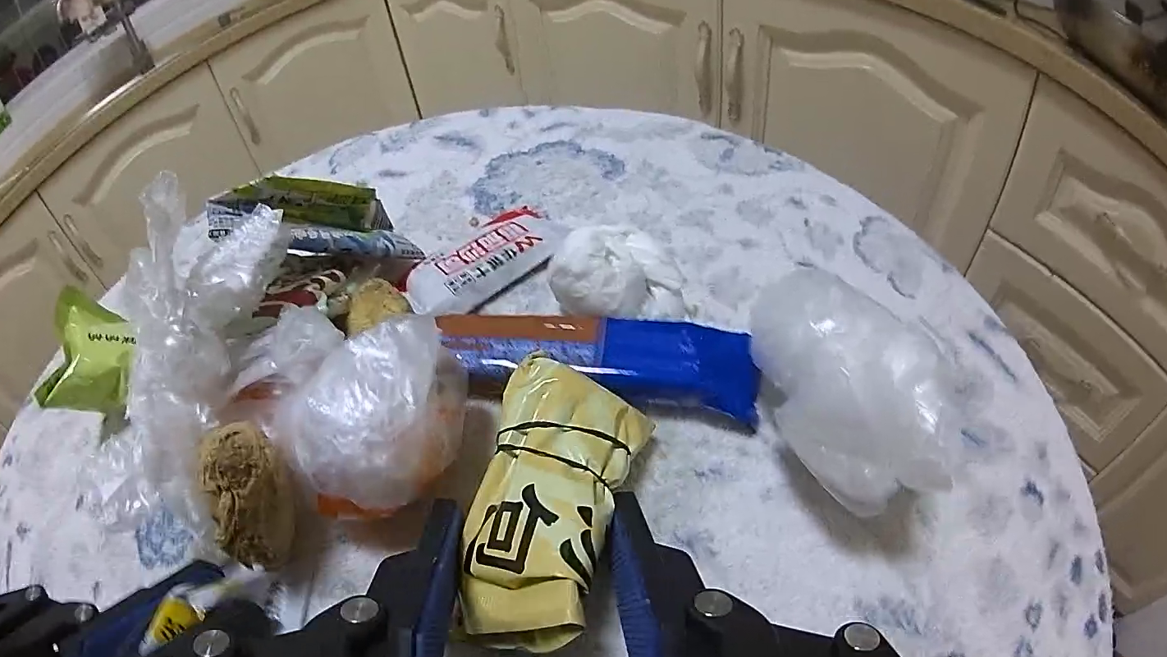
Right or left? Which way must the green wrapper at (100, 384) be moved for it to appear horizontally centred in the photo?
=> right
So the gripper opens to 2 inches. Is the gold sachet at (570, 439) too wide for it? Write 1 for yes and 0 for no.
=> 0
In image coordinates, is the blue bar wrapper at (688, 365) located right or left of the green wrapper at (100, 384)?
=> right
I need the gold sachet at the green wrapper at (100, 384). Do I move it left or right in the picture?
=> left
